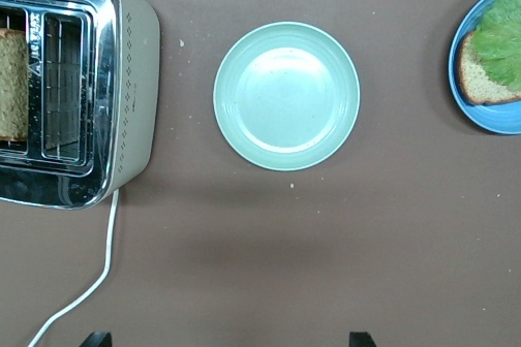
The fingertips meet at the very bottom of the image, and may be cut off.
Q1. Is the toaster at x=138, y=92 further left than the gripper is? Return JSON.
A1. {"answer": true}

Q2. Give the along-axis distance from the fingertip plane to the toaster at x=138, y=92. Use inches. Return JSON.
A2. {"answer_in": 12.3}

